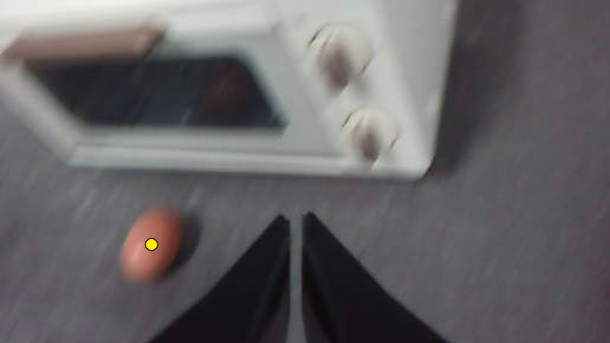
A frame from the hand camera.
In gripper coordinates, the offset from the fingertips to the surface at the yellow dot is 11.1 cm to the left, 18.3 cm down and 24.6 cm forward.
